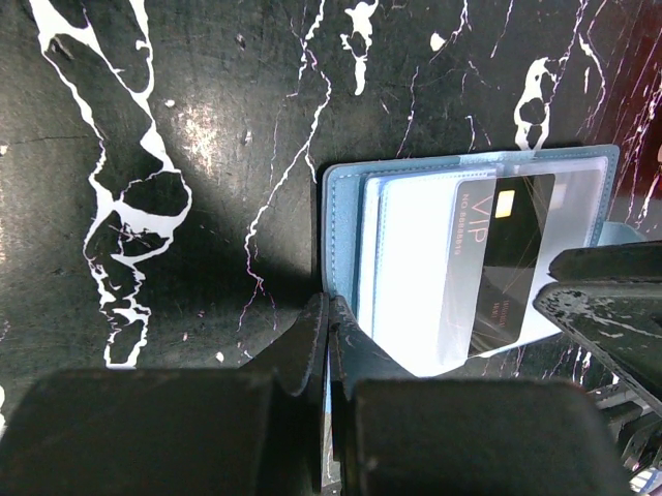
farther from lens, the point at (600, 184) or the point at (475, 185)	the point at (600, 184)
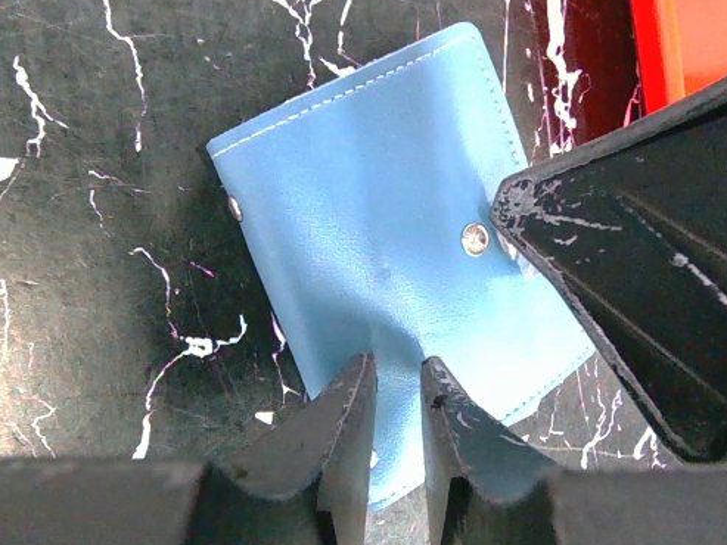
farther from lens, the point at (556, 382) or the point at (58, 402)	the point at (556, 382)
